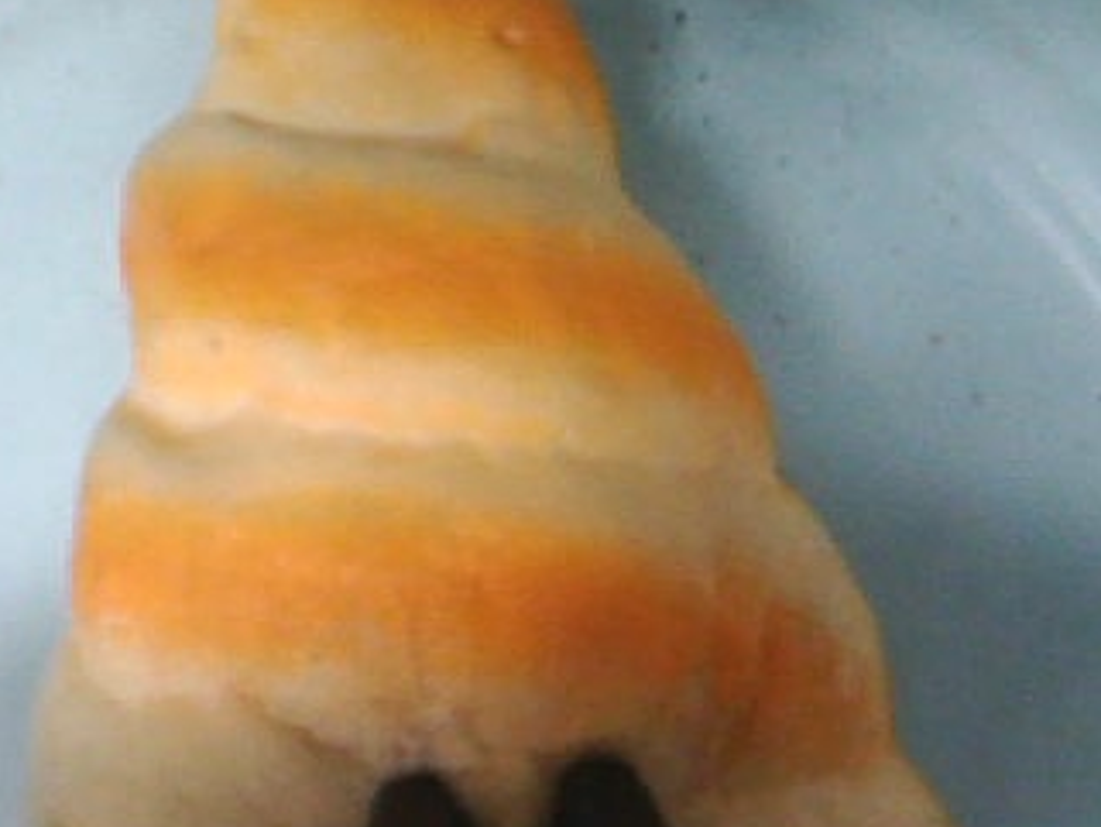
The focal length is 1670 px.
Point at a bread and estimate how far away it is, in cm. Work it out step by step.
Position in the image: (437, 502)
Edge pixels: (36, 759), (765, 415)
Size in pixels = √((765 - 36)² + (759 - 415)²) = 806 px
True size ≈ 6.2 cm
Depth = focal length · true size / size in pixels = 1670 · 6.2 / 806 = 12.8 cm
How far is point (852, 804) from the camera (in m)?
0.129
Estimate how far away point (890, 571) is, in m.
0.167
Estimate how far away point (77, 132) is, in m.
0.158
